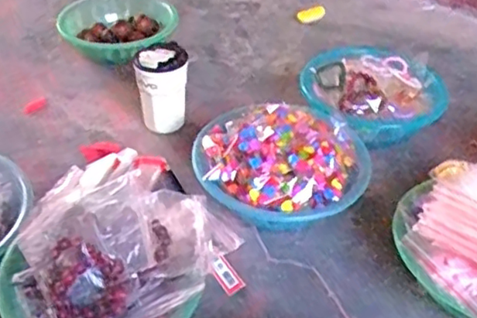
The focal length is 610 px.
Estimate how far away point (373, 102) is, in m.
0.964
